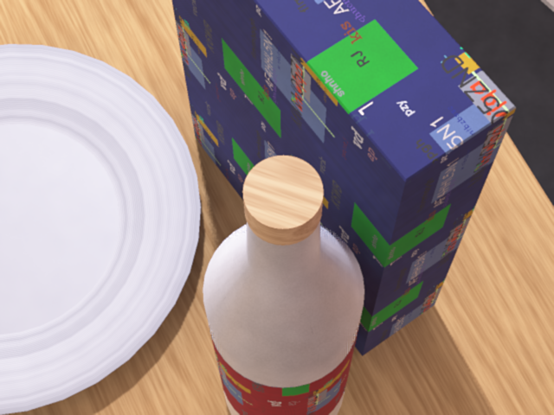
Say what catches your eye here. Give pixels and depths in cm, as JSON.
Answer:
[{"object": "bottle", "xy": [283, 298], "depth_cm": 46.1}]

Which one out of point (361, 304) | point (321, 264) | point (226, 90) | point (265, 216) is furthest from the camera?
point (226, 90)

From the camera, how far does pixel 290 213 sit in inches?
15.75

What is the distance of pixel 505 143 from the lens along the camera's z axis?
0.745 m

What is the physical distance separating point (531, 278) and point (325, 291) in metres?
0.277

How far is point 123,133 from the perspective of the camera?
0.738 meters

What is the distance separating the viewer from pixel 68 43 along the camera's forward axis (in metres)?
0.779

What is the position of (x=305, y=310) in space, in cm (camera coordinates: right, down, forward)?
(1.3, 4.5, 47.0)

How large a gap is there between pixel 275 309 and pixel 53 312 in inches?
10.69

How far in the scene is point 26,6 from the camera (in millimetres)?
792

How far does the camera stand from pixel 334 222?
1.853ft

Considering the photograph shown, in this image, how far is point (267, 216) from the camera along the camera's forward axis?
1.311 ft

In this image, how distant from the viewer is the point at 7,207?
72.5 cm

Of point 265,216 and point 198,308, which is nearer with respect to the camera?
point 265,216

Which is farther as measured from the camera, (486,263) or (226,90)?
(486,263)

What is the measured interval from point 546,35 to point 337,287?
1.305 meters

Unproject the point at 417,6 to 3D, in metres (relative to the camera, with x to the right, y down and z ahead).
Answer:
(0.061, -0.088, 0.471)

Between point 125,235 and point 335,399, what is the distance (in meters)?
0.192
